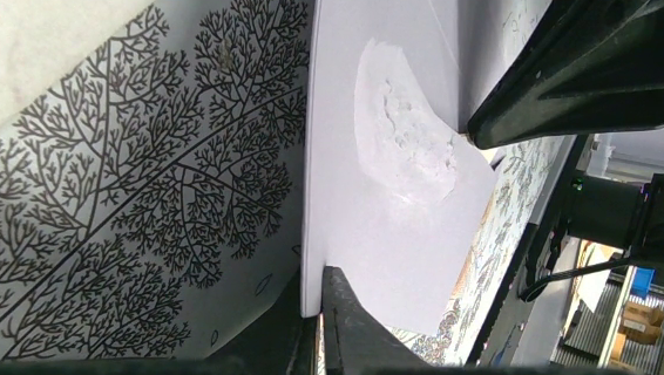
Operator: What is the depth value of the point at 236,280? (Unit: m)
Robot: 0.125
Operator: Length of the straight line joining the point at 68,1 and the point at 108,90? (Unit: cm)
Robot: 1.5
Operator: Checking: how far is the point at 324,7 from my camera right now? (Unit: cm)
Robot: 12.9
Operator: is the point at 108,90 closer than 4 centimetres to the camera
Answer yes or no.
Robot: no
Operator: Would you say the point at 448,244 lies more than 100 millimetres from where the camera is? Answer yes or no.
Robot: yes
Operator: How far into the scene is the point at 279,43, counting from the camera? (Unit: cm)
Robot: 12.0
